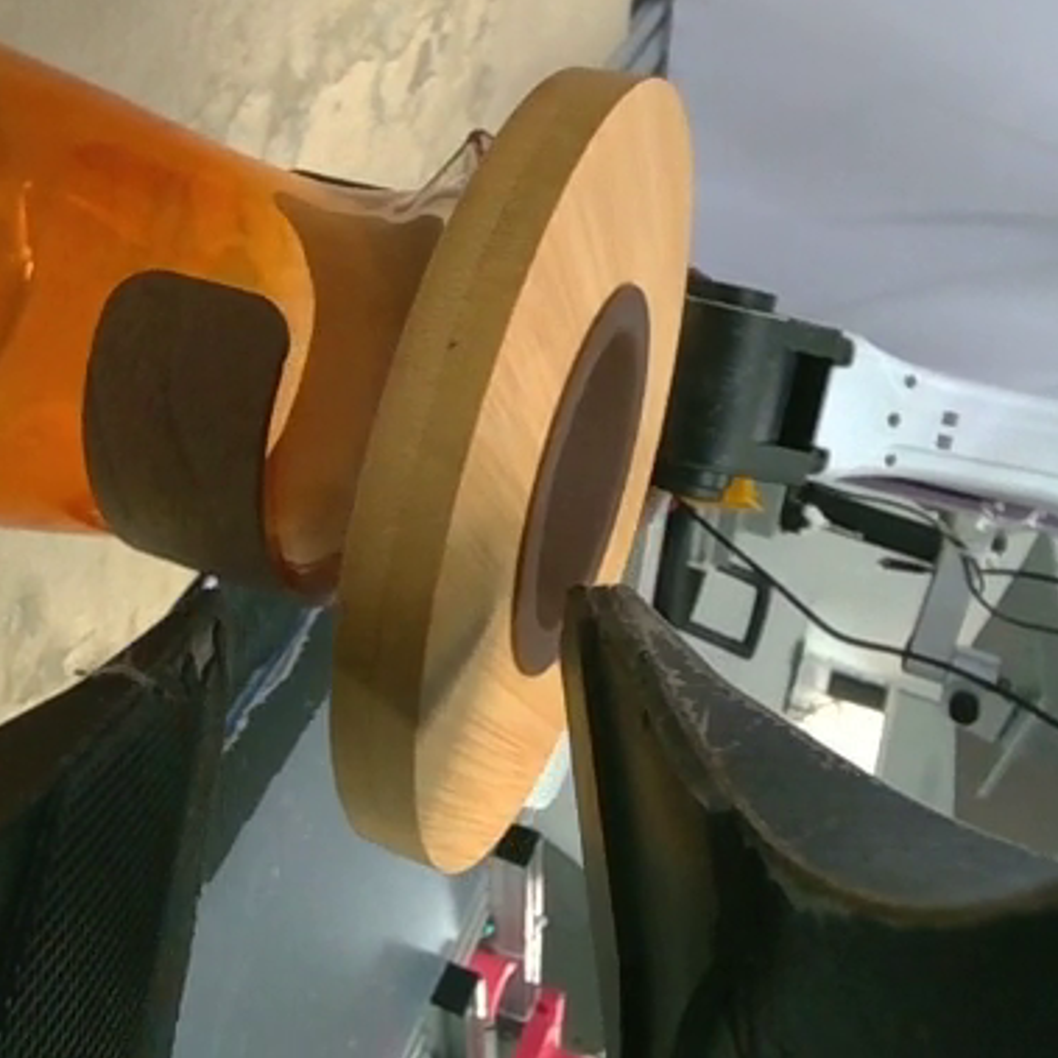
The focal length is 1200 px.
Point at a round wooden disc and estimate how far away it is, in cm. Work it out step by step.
Pixel: (529, 383)
Endpoints: (410, 855), (605, 75)
Apparent size = √((605 − 410)² + (855 − 75)²) = 804 px
True size ≈ 10.2 cm
Distance = focal length × true size / apparent size = 1200 × 10.2 / 804 = 15.2 cm
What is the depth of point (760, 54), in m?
0.732
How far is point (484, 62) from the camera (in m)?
0.491
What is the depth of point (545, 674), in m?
0.184
